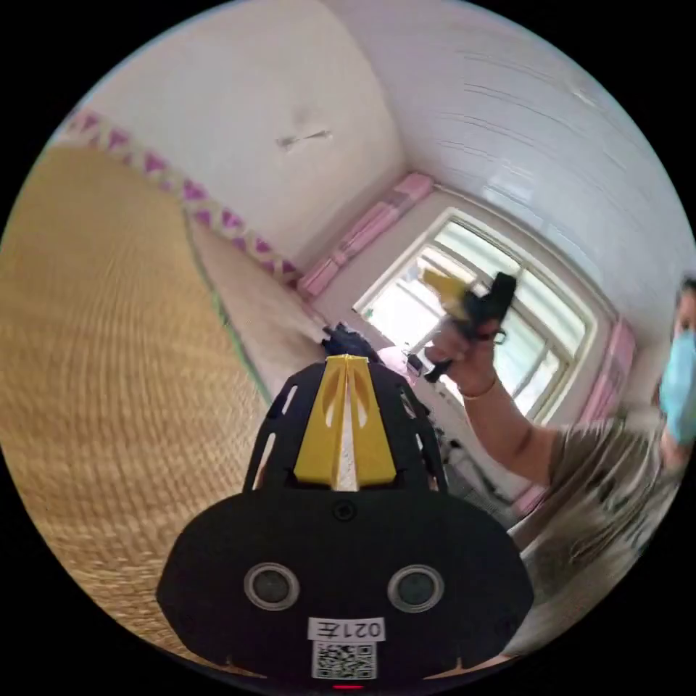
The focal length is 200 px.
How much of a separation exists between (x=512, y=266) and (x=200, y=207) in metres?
3.675

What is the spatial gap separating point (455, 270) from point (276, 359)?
2.678 meters

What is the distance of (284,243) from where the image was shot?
7.524 ft

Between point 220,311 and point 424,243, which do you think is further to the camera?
point 424,243

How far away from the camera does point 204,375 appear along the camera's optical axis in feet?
0.857

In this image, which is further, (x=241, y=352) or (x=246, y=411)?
(x=241, y=352)

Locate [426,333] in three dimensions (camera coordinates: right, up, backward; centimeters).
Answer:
(92.1, 24.1, -239.7)

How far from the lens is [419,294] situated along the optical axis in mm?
2537

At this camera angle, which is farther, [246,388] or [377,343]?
[377,343]

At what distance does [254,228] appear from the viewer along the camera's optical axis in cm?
188.1

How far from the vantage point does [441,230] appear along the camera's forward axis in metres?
2.543

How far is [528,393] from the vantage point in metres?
1.823

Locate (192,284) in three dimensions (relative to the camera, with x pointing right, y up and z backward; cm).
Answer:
(-44.3, 19.0, -44.7)

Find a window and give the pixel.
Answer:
(413, 313)

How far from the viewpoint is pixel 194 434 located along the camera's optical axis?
0.179 meters

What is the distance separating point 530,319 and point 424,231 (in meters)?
1.795

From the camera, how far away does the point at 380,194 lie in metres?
2.581

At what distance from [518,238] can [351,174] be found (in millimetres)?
2359
